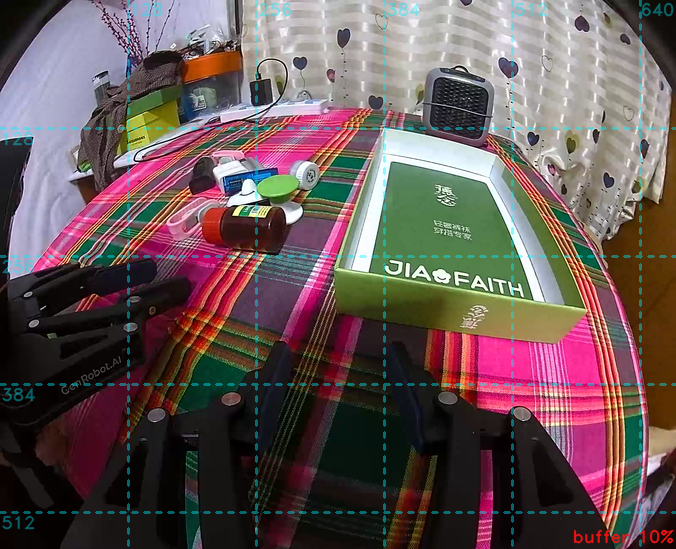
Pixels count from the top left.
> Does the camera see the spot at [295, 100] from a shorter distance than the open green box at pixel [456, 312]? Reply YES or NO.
NO
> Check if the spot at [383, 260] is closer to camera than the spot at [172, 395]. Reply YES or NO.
NO
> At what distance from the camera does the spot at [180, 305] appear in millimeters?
I'd say 147 millimetres.
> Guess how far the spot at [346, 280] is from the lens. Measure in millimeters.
Roughly 121 millimetres.
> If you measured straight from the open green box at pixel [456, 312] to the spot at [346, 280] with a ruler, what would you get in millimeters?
Best guess: 57 millimetres.
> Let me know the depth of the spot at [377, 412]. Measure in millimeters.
It's about 107 millimetres away.
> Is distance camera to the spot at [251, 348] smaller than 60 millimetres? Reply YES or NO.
NO
